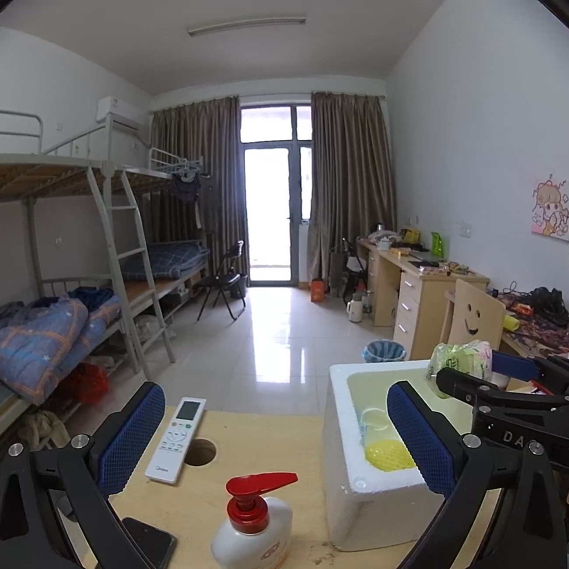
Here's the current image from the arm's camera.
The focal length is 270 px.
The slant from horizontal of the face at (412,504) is 88°.
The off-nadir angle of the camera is 73°.
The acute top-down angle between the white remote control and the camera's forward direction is 3°.
